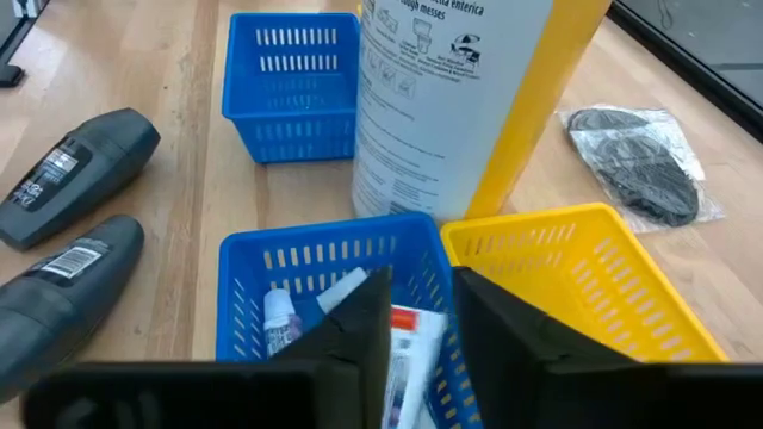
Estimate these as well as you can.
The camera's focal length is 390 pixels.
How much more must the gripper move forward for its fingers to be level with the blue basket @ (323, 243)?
9.7 cm.
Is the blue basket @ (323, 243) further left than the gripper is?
yes
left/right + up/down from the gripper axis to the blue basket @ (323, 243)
4.3 cm left and 3.2 cm down.
